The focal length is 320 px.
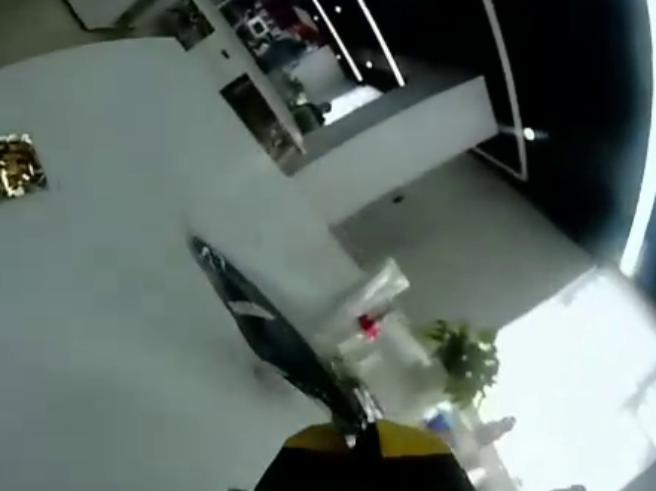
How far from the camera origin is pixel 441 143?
275.2 centimetres

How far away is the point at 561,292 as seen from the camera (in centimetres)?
217.0

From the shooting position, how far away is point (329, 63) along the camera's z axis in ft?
18.488

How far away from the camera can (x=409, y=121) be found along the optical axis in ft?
8.464

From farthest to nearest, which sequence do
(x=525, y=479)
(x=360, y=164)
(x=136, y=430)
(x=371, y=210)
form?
1. (x=371, y=210)
2. (x=360, y=164)
3. (x=525, y=479)
4. (x=136, y=430)

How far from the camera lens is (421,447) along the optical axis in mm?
77

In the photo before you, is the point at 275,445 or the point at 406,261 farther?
the point at 406,261

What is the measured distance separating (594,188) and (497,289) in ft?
4.362

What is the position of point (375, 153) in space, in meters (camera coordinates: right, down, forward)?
(0.409, -0.826, 2.724)

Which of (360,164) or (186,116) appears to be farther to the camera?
(360,164)

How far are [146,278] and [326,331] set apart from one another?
176 millimetres

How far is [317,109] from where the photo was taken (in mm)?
3973

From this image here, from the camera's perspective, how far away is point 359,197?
296.7cm

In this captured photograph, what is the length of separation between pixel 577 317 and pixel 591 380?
1.862 ft

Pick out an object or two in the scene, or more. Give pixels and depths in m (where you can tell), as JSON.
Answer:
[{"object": "dark tube", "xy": [269, 328]}, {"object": "white table", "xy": [73, 380]}, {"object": "small gold packet", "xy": [11, 165]}, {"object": "green plant", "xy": [464, 357], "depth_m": 1.021}]

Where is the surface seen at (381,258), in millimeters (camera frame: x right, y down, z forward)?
(560, 132, 3265)

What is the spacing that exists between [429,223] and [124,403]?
3.348 m

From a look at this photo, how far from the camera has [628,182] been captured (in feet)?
5.111
